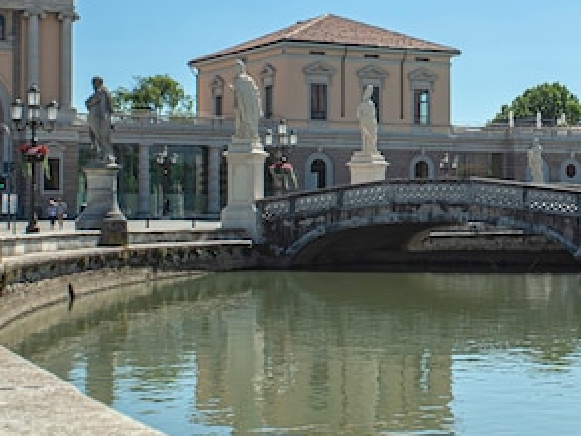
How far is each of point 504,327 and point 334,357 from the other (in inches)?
190

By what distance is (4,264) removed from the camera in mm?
19093

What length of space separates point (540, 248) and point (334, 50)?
30544mm

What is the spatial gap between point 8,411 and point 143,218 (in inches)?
2120

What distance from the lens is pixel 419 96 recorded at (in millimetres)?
68001

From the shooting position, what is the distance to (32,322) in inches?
805

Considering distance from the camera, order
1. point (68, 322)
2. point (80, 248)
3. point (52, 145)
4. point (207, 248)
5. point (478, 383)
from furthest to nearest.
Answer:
point (52, 145)
point (207, 248)
point (80, 248)
point (68, 322)
point (478, 383)

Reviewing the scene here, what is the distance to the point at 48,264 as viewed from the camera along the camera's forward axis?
23.1 meters

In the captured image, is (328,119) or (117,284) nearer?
(117,284)

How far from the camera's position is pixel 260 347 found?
60.1 ft

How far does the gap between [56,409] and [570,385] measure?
11366 millimetres

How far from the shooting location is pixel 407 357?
16902 mm

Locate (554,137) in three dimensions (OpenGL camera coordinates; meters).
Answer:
(14.65, 4.45, -67.34)

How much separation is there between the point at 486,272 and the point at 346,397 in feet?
73.0

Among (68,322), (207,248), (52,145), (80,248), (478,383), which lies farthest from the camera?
(52,145)

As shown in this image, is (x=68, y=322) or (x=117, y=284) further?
(x=117, y=284)

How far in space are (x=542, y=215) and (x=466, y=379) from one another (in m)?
17.6

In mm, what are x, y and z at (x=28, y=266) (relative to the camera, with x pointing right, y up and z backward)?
(-4417, -814, -21189)

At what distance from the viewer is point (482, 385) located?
14.4 m

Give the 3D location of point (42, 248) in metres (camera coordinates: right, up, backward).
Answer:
(-4.96, -0.61, -25.11)

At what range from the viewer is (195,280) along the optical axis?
31571 mm

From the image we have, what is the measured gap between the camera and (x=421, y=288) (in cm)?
2931
